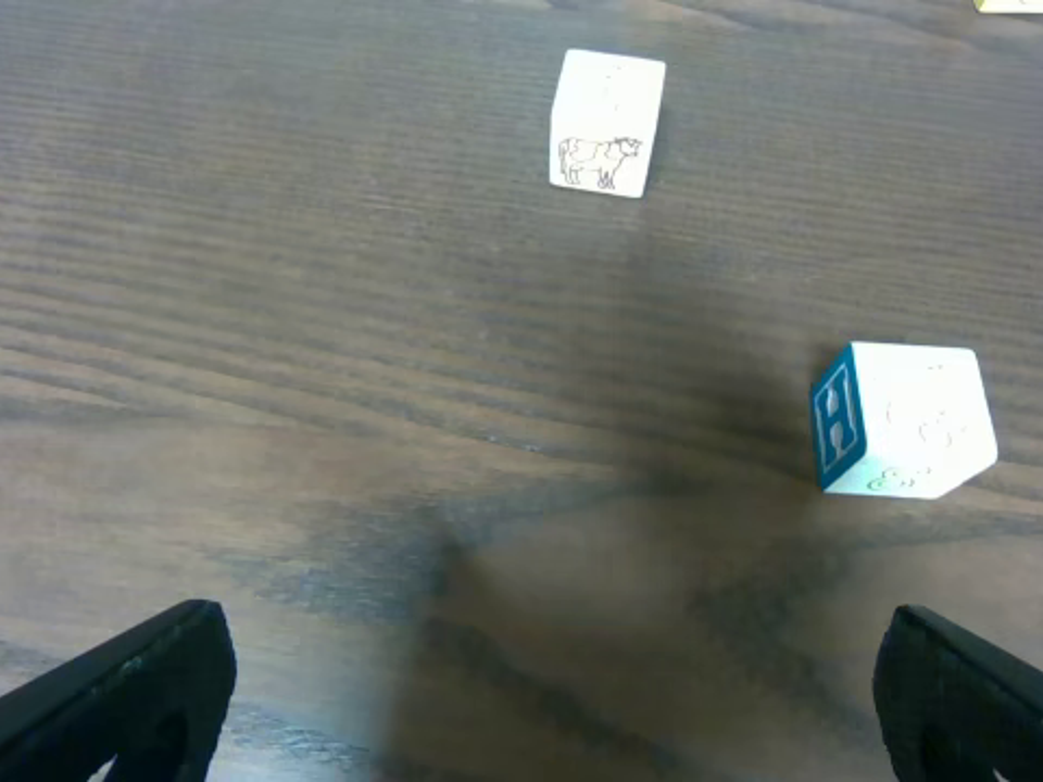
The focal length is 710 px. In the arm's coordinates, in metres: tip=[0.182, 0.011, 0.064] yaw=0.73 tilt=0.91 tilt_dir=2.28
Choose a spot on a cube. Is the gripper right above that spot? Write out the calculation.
Cube: pixel (898, 400)
Going straight down, the gripper lands at: (535, 682)
Gap right in the image ≈ 0.083 m
Gap up in the image ≈ 0.058 m
Image right, in the arm's axes = (cos(yaw), sin(yaw)) = (cos(0.73), sin(0.73)) = (0.745, 0.667)
Image up, in the arm's axes = (-sin(yaw), cos(yaw)) = (-0.667, 0.745)
Move = gap right × image right + gap up × image up = 0.083 × (0.745, 0.667) + 0.058 × (-0.667, 0.745) = (0.023, 0.099) m
Goal = tip + move = (0.182, 0.011) + (0.023, 0.099) = (0.205, 0.110) m
Length of the move = √(0.023² + 0.099²) = 0.102 m
Lined up (within 0.02 m)? 0.102 ≥ 0.02, so no
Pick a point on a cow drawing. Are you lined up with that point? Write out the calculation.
Cow drawing: pixel (583, 155)
Going straight down, the gripper lands at: (535, 682)
Gap right in the image ≈ 0.012 m
Gap up in the image ≈ 0.144 m
Image right, in the arm's axes = (cos(yaw), sin(yaw)) = (cos(0.73), sin(0.73)) = (0.745, 0.667)
Image up, in the arm's axes = (-sin(yaw), cos(yaw)) = (-0.667, 0.745)
Move = gap right × image right + gap up × image up = 0.012 × (0.745, 0.667) + 0.144 × (-0.667, 0.745) = (-0.087, 0.115) m
Goal = tip + move = (0.182, 0.011) + (-0.087, 0.115) = (0.095, 0.126) m
Length of the move = √((-0.087)² + 0.115²) = 0.144 m
Lined up (within 0.02 m)? 0.144 ≥ 0.02, so no
